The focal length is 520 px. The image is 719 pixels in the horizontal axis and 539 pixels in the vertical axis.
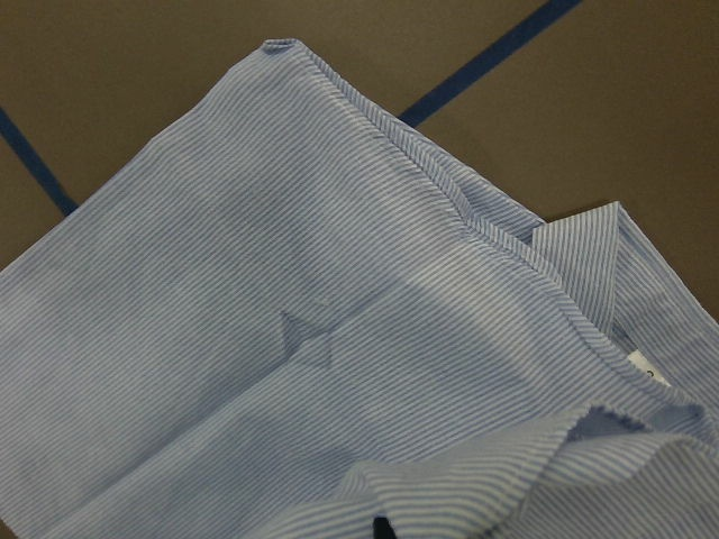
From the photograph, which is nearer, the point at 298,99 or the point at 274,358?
the point at 298,99

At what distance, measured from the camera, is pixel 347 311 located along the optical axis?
0.261 m

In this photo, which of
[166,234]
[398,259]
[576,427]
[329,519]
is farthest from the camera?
[166,234]

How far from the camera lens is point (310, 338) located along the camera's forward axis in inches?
10.64

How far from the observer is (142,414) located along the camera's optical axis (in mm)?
283

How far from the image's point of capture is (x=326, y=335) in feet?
0.877

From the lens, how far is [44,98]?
0.907 ft

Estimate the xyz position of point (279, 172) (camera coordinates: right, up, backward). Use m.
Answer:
(-0.040, 0.047, -0.256)

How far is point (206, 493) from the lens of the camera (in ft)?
0.928

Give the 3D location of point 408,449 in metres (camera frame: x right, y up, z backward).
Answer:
(0.024, -0.091, -0.259)

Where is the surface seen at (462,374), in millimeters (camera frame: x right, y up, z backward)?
(50, -52, -254)

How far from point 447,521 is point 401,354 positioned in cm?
12.6

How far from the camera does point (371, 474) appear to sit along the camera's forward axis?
0.146 metres

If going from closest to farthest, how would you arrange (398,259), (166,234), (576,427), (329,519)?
(329,519) → (576,427) → (398,259) → (166,234)

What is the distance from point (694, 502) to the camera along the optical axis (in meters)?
0.176

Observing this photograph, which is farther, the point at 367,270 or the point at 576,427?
the point at 367,270

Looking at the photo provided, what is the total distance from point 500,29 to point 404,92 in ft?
0.179

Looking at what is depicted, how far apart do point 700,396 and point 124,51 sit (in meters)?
0.346

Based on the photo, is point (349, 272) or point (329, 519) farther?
point (349, 272)

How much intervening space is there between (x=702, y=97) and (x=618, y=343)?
12.6cm

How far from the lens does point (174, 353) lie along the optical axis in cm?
28.1

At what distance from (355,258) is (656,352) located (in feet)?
0.517

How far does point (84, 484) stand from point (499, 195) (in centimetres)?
27.7
